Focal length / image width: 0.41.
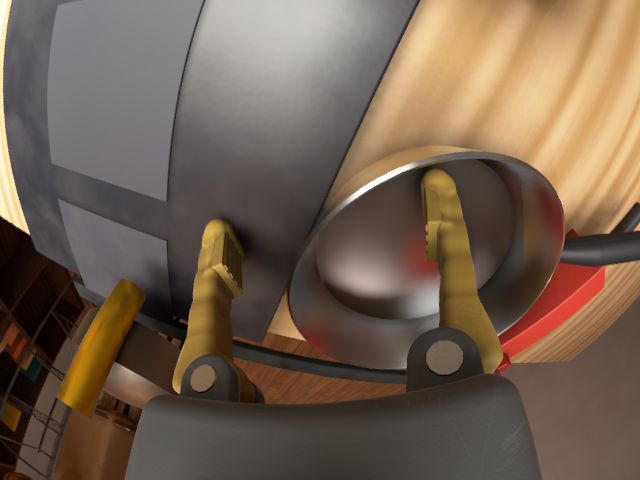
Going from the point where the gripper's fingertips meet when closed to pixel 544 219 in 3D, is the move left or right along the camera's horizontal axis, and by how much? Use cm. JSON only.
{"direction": "right", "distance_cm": 12.9}

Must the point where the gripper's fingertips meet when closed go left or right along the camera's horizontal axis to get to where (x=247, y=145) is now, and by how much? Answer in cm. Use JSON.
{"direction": "left", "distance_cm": 3.6}

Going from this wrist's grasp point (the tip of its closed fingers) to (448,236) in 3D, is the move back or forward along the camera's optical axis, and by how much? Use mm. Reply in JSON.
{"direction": "back", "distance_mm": 51}

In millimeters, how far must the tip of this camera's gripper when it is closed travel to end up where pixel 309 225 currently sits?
11

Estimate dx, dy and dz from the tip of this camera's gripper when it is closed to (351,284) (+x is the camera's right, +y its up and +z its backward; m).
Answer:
(0.020, -0.044, -0.045)

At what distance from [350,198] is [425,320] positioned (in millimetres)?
159

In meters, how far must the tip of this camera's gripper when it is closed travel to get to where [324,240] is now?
0.026

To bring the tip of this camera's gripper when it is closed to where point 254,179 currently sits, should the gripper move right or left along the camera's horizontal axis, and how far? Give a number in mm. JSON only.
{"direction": "left", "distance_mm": 35}

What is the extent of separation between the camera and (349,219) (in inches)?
5.81

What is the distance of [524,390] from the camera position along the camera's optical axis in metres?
1.610

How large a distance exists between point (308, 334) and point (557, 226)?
0.163m

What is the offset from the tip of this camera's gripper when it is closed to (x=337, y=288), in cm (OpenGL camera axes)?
(1.0, -4.8, -4.8)

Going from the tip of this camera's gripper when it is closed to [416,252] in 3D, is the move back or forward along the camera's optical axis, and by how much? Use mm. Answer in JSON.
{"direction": "forward", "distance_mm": 27}

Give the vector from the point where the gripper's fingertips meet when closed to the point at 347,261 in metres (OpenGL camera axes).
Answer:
(0.015, -0.027, -0.032)

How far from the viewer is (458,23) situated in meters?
0.082

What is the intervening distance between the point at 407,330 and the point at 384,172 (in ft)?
0.514

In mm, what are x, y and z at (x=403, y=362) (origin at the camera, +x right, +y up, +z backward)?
(67, -98, -185)

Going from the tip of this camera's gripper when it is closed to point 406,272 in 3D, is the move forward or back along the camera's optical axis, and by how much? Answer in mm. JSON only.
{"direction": "forward", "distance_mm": 38}

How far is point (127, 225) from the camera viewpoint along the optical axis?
141mm

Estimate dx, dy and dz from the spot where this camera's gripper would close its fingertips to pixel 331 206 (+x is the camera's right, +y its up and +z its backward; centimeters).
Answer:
(0.3, 0.1, 2.4)
